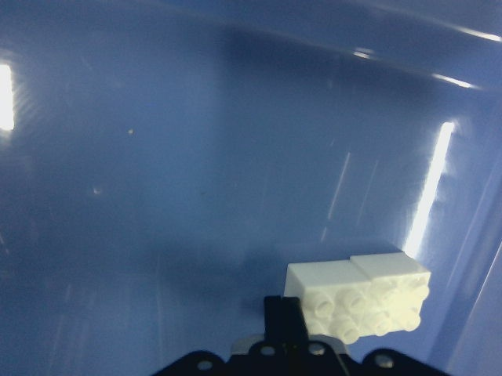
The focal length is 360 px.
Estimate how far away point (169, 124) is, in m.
0.132
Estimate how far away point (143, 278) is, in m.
0.150
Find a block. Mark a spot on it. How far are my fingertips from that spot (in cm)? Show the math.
Where the fingertips would meet: pixel (281, 319), depth ≈ 16.0 cm
Block: pixel (358, 297), depth ≈ 15.6 cm
Ahead = object depth − fingertip depth = 15.6 − 16.0 = -0.4 cm
Right of the fingertips ≈ 3.3 cm
Down from the fingertips ≈ -1.1 cm
Distance = √(ahead² + right² + down²) = √((-0.4)² + 3.3² + (-1.1)²) = 3.5 cm
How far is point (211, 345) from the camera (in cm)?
17.2
